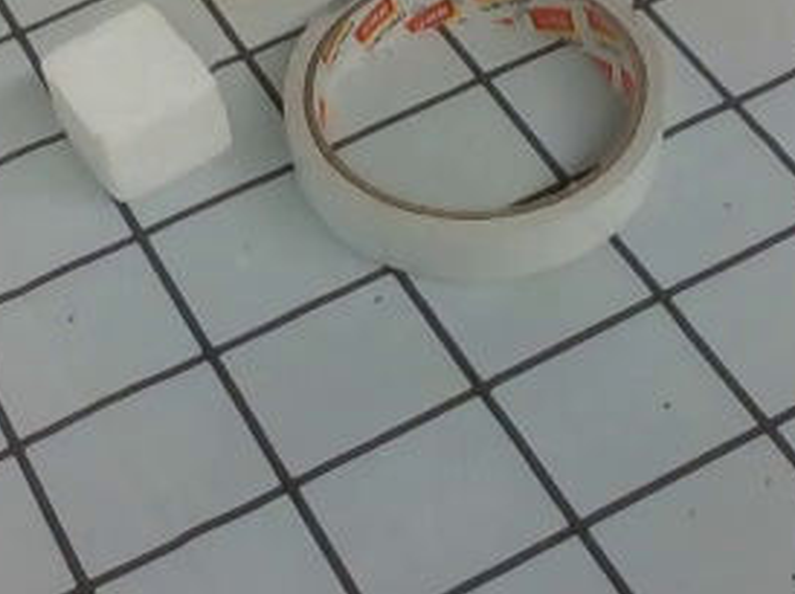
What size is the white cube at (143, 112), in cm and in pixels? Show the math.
Physical size ~ 4.1 cm
Endpoints: (98, 28), (178, 176)
Apparent size = sqrt((178 - 98)**2 + (176 - 28)**2) = 168 px
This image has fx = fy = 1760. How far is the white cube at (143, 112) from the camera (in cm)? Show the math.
Distance from the camera = focal length * physical size / apparent size = 1760 * 4.1 / 168 = 43.0 cm
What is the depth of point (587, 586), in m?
0.364
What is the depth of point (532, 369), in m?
0.397
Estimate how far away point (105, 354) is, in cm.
40.7
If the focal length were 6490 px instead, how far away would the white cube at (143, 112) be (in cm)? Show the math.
Distance from the camera = focal length * physical size / apparent size = 6490 * 4.1 / 168 = 158.4 cm
